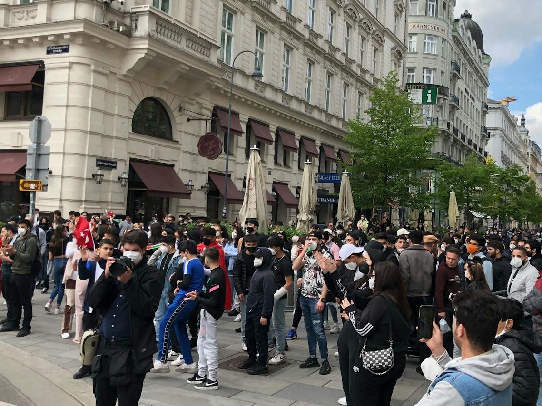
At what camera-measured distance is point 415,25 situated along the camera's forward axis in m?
61.0

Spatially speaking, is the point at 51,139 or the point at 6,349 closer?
the point at 6,349

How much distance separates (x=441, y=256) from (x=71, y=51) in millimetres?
14324

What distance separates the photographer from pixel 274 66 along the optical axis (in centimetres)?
2968

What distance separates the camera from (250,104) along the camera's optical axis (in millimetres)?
27348

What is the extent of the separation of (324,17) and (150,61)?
17.4 metres

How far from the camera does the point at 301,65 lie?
32.3 metres

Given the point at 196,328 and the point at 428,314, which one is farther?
the point at 196,328

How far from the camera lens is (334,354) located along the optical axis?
951 centimetres

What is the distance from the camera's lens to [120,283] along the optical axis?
16.6ft

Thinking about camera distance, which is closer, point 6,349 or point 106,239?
point 106,239

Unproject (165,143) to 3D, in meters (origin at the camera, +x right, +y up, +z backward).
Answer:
(-4.06, 2.30, -22.30)

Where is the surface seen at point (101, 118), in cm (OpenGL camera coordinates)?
(-569, 287, -1944)

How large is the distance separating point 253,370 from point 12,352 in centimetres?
357

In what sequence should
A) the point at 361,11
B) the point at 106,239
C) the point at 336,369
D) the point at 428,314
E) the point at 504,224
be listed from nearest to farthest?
the point at 428,314, the point at 106,239, the point at 336,369, the point at 361,11, the point at 504,224

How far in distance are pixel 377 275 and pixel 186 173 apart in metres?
18.8

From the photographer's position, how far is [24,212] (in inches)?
788

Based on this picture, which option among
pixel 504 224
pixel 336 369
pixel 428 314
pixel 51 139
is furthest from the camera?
pixel 504 224

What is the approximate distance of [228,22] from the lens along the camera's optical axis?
26.3 metres

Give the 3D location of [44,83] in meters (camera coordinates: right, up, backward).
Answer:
(-7.70, 4.07, -19.63)

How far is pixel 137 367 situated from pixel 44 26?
17281 millimetres

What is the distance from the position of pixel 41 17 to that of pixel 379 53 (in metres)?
30.2

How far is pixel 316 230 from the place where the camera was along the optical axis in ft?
37.4
